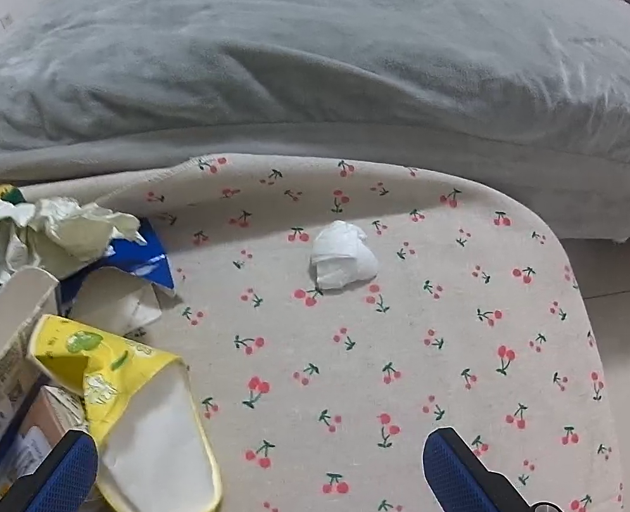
**Report the depth value at the spot at pixel (547, 427). (Unit: mm)**
approximately 190 millimetres

**Please give distance of the spot at pixel (309, 473) from the spot at pixel (547, 427). (Unit: mm)**
approximately 147 millimetres

**What's the depth of the spot at pixel (375, 466) in this frame? (Unit: mm)**
approximately 184 millimetres

**does the spot at pixel (511, 184) exceed 400 millimetres in distance from the camera**
no

**Determine whether the spot at pixel (449, 53) or the spot at pixel (301, 422) is closer to the camera.**
the spot at pixel (301, 422)

**Depth ordering question: the spot at pixel (309, 473) in front of the spot at pixel (161, 390) relative to the camera?**
no

**How far is the spot at pixel (511, 184) from the spot at pixel (161, 390)? (Unit: mm)**
approximately 308 millimetres

